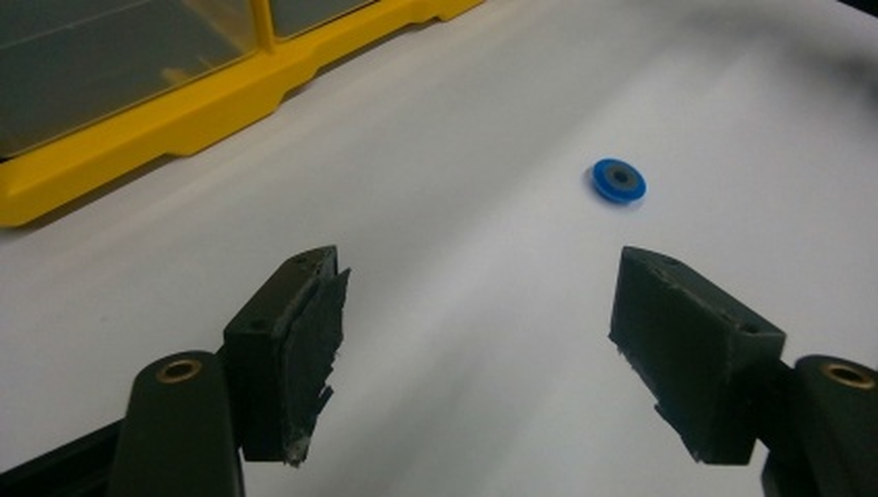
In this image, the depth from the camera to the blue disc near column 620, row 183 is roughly 24 centimeters.
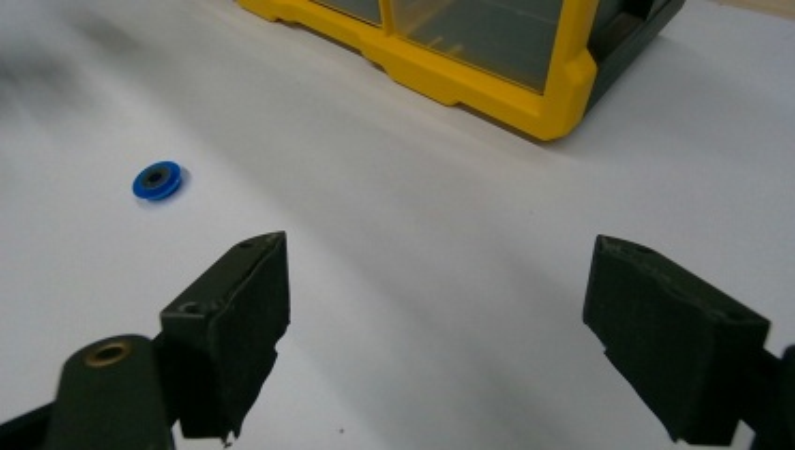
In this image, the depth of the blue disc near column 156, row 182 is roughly 24 centimeters.
